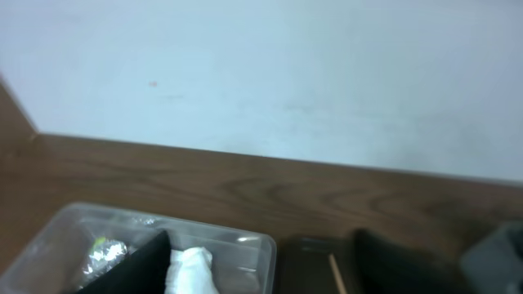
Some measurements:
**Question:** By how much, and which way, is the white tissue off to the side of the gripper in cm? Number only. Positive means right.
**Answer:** -10.7

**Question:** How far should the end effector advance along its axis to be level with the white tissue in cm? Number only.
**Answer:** 19.3

